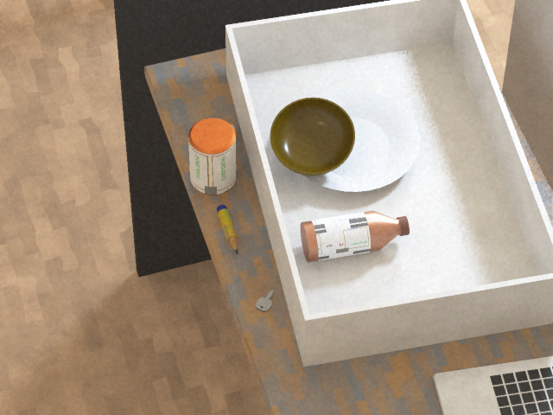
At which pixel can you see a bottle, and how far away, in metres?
[350, 234], 2.952 metres

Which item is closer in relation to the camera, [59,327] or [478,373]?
[478,373]

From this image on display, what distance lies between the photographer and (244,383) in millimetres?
3796

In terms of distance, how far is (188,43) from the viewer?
3464 mm

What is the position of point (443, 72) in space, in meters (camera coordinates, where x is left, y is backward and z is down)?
(-0.281, -3.239, -0.227)

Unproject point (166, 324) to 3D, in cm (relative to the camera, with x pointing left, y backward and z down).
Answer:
(22.2, -388.3, 23.6)

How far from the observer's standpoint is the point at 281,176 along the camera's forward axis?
309.5 centimetres

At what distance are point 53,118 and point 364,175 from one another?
130.2 cm

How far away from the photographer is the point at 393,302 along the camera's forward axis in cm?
279.9

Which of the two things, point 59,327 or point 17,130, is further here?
point 17,130

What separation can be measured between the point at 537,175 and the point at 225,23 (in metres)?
0.679

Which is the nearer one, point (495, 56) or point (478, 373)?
point (478, 373)

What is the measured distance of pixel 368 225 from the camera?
116.44 inches

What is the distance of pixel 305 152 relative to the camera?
3092 millimetres

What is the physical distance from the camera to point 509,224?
9.968ft

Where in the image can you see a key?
[264,303]

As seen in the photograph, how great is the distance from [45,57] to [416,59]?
132.0cm

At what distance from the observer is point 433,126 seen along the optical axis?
316.4 cm

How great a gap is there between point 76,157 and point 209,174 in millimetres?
1171
